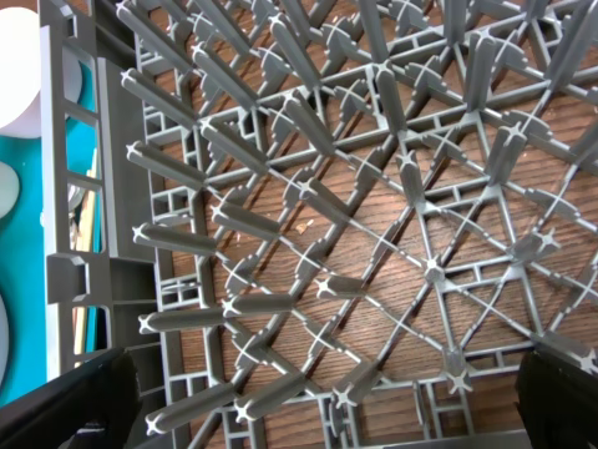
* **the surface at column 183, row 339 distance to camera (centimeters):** 32.4
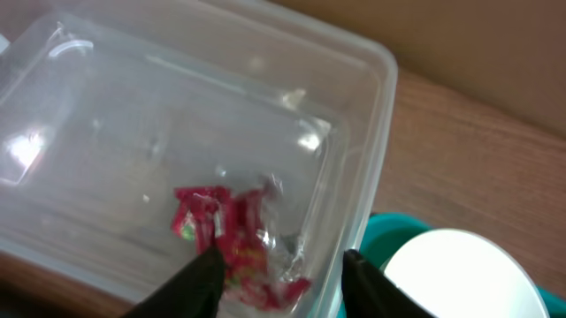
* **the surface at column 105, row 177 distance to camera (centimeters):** 24.2
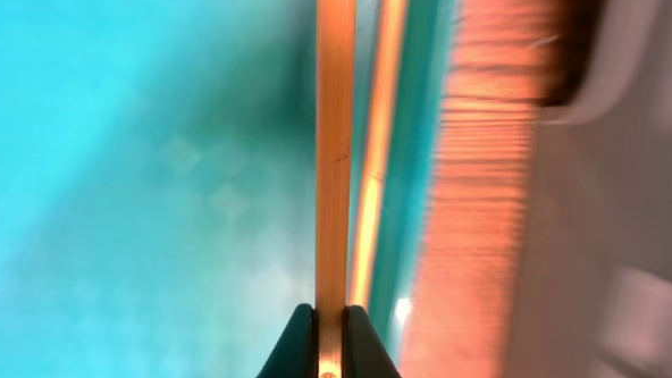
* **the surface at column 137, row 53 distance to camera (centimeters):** 12.4
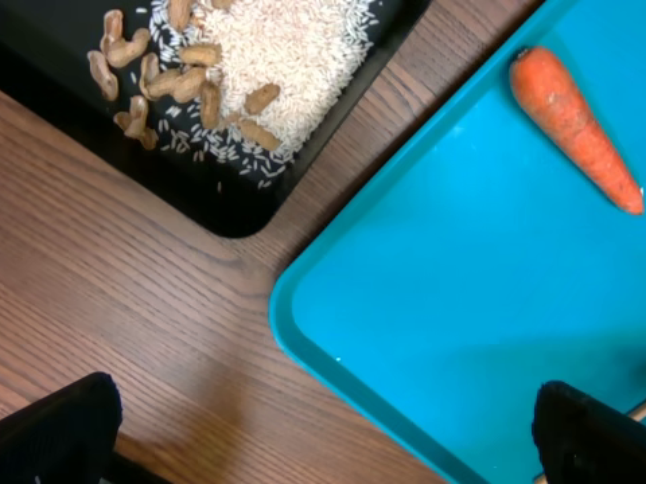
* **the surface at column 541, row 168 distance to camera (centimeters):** 27.5
